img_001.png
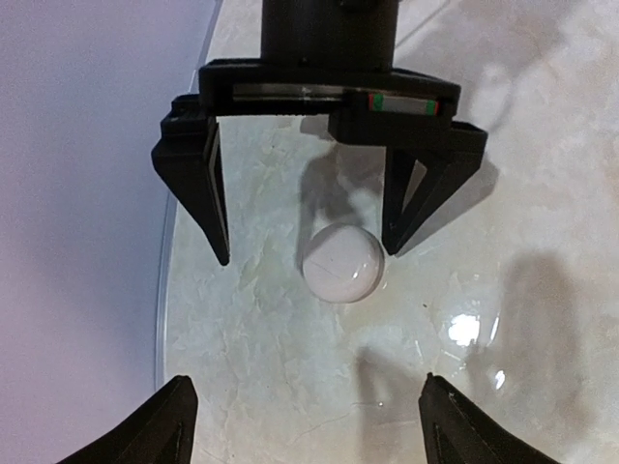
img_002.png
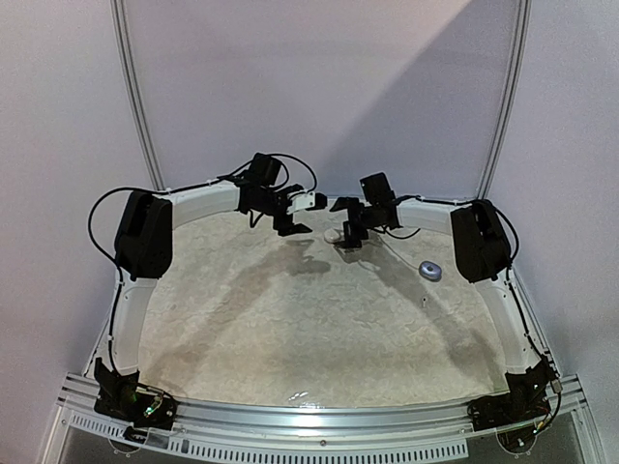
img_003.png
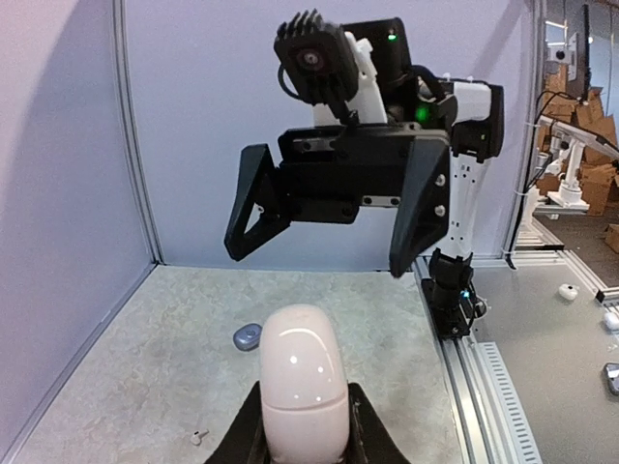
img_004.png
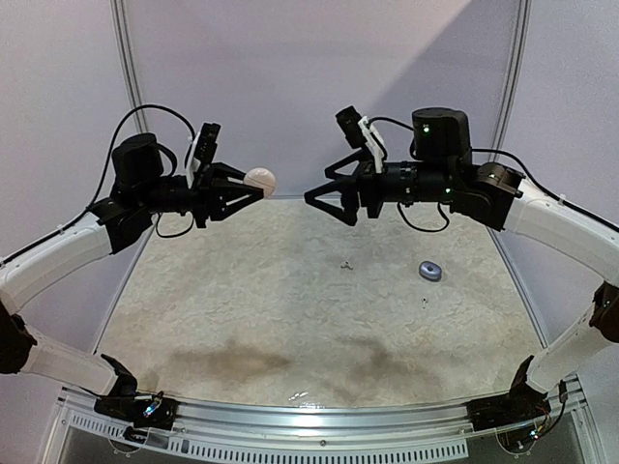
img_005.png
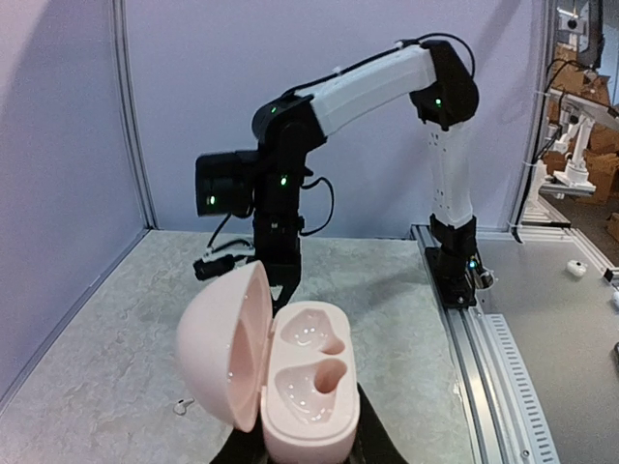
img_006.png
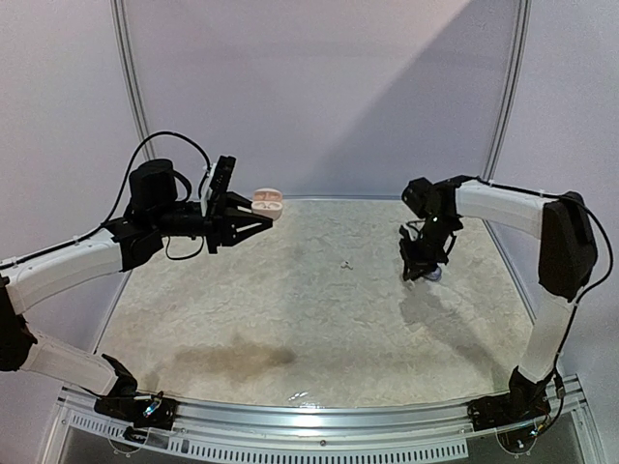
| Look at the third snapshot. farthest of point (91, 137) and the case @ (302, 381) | Point (91, 137) |
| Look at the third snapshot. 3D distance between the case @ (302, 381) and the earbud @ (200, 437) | 48 cm |
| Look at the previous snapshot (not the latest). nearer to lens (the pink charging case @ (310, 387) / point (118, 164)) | The pink charging case @ (310, 387) |
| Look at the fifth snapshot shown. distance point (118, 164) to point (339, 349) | 85 cm |
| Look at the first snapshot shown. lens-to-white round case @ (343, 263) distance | 20 cm |
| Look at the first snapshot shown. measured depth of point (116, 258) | 31 cm |
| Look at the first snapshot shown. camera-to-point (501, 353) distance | 15 cm |
